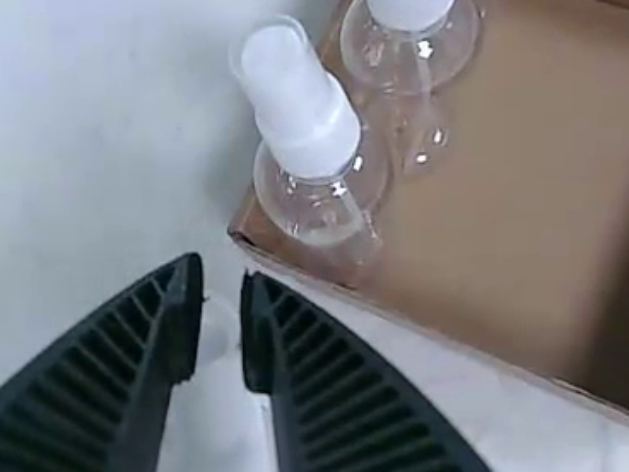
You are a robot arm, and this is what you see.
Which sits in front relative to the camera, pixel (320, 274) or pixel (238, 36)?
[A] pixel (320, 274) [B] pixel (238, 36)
A
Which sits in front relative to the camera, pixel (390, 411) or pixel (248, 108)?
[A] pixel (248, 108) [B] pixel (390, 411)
B
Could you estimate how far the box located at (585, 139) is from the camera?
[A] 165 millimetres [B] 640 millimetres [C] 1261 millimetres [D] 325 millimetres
D
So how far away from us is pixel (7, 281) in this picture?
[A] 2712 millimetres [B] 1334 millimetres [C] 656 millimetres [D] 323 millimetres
D
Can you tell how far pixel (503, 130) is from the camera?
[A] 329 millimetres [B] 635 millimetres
A
